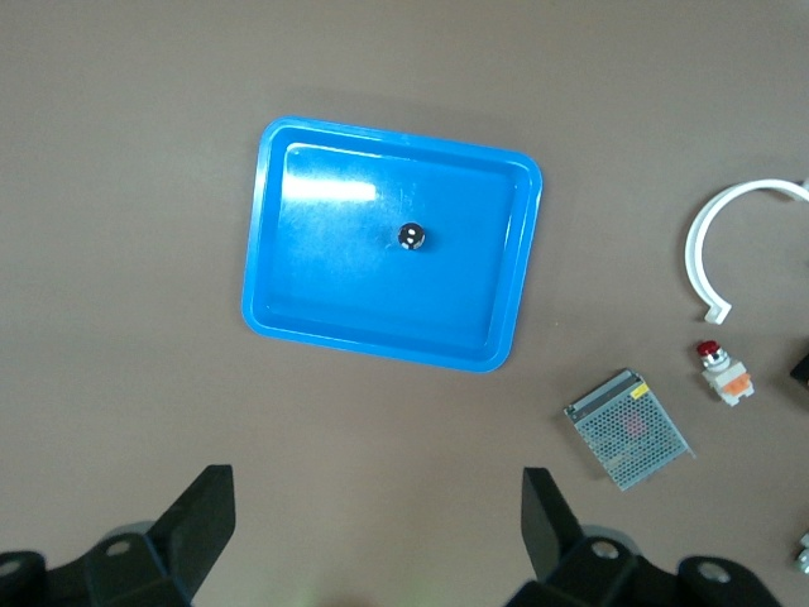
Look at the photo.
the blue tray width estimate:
0.336 meters.
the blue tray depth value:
0.626 meters.
